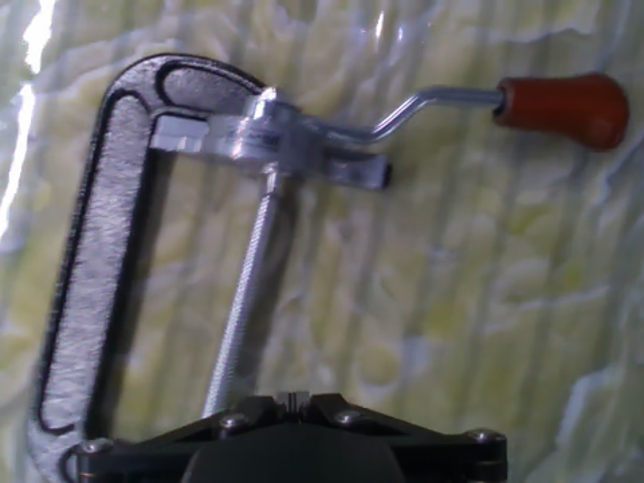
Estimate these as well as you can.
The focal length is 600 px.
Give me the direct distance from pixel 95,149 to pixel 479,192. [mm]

250 mm.

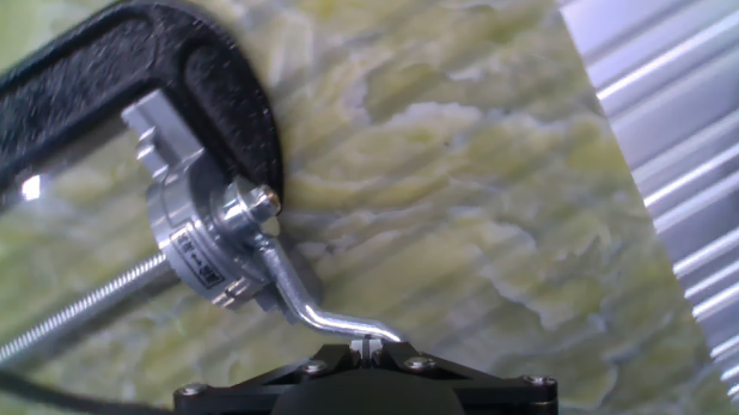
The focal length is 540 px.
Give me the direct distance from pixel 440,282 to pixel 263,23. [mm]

189 mm.

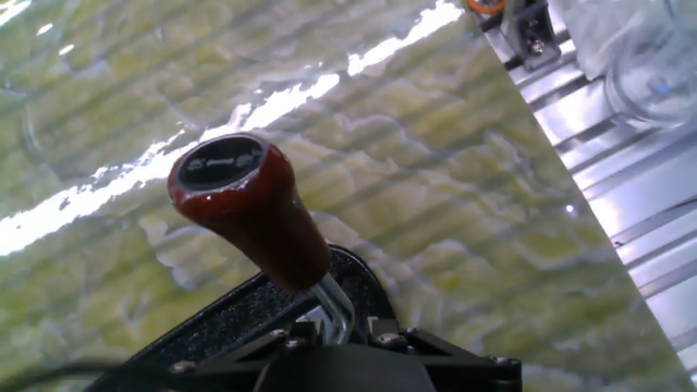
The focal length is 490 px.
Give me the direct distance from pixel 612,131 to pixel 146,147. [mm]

392 mm.

